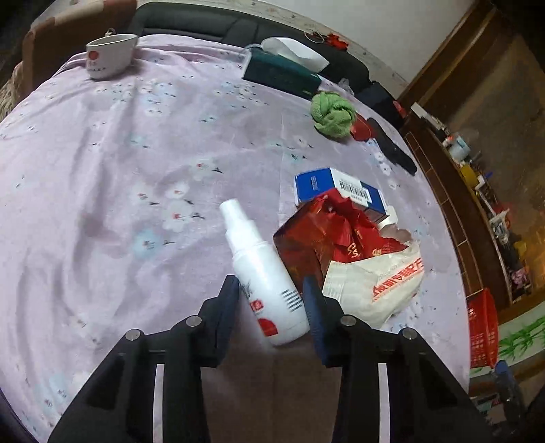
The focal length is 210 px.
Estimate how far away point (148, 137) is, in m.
0.162
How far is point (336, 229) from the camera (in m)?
0.146
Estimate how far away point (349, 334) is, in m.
0.069
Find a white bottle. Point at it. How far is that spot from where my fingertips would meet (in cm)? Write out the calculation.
Where the fingertips would meet: at (271, 281), depth: about 13.1 cm
White bottle: at (271, 292), depth: about 11.2 cm
Forward = object depth - fingertip depth = 11.2 - 13.1 = -1.9 cm
Right of the fingertips: about 0.0 cm
Down from the fingertips: about 0.1 cm
Distance = sqrt(forward^2 + right^2 + down^2) = sqrt((-1.9)^2 + 0.0^2 + 0.1^2) = 1.9 cm
